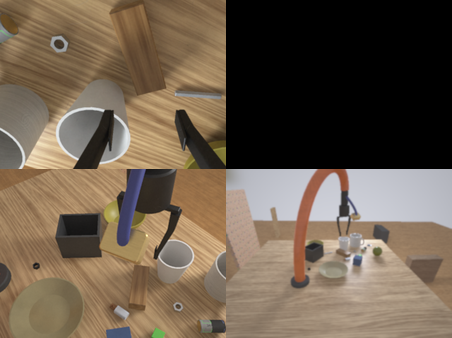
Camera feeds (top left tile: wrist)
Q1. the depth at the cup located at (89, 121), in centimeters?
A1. The cup located at (89, 121) sits about 30.6 centimeters away.

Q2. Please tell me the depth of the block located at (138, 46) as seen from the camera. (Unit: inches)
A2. It's about 9.8 inches away.

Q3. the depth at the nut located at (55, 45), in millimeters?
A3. It's 283 millimeters away.

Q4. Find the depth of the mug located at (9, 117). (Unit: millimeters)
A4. Its depth is about 269 millimeters.

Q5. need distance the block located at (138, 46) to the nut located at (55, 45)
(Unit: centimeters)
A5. That's roughly 10.3 centimeters.

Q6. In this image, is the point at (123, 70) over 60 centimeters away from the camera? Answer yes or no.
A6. No

